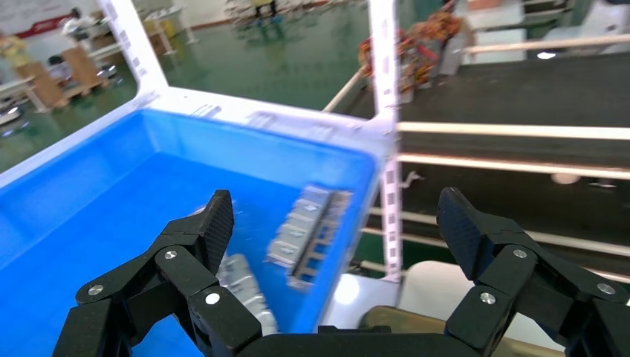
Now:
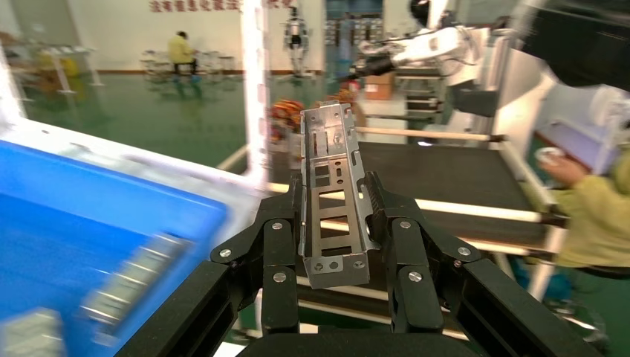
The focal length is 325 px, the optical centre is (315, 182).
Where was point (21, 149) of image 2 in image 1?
[183, 117]
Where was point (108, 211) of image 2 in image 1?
[258, 166]
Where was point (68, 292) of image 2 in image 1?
[249, 240]
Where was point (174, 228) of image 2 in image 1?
[320, 179]
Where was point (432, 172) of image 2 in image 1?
[566, 91]
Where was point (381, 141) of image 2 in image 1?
[495, 61]
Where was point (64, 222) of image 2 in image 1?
[225, 178]
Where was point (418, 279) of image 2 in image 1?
on the gripper
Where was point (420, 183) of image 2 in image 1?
[551, 106]
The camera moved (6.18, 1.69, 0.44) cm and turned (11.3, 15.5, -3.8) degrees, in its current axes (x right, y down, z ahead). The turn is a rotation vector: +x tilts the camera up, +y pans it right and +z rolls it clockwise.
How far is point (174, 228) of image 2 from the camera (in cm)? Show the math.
Same point in image 1: (320, 179)
Lens distortion: small
With the camera's turn undone = (320, 179) rotated by (-11.3, -15.5, 3.8) degrees = (227, 242)
Shift in x = 227 − 174 = 53 px
Pixels from centre = 227 − 315 = -88 px
Depth = (focal length × move right − pixels from centre × move ahead) / shift = (325 × 6.18 − (-88) × 0.44) / 53 = (2008.5 − (-38.72)) / 53 = 2047.22 / 53 = 38.6 cm
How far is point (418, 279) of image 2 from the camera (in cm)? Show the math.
Same point in image 1: it moves with the camera, so can't triangulate
Depth by eye ≈ 9.2 cm
